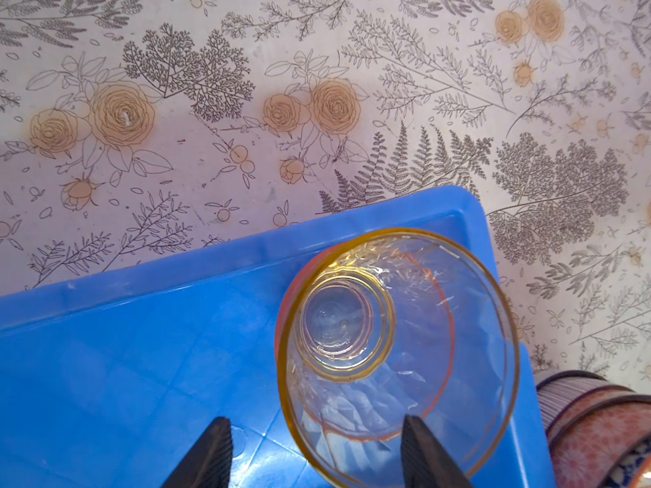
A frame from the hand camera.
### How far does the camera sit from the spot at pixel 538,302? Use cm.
28.2 centimetres

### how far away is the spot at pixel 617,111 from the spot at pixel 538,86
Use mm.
90 millimetres

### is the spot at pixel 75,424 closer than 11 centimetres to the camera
No

